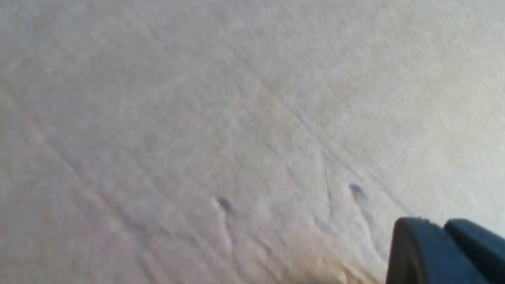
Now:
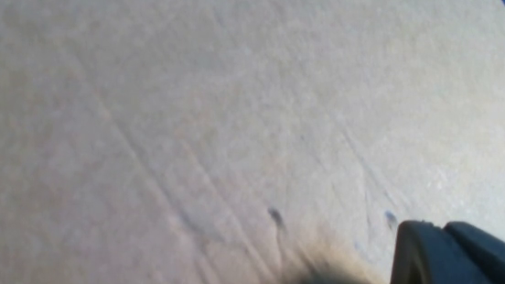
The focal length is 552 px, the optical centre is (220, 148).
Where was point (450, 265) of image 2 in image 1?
on the gripper
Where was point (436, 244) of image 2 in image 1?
on the gripper
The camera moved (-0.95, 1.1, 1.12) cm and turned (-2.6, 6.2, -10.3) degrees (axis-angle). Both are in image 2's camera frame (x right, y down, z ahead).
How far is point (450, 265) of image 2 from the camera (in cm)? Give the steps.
Same point in image 1: it moves with the camera, so can't triangulate
Depth by eye ~ 9.5 cm
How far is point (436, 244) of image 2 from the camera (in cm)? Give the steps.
Same point in image 1: it moves with the camera, so can't triangulate
Depth by eye ~ 10.2 cm
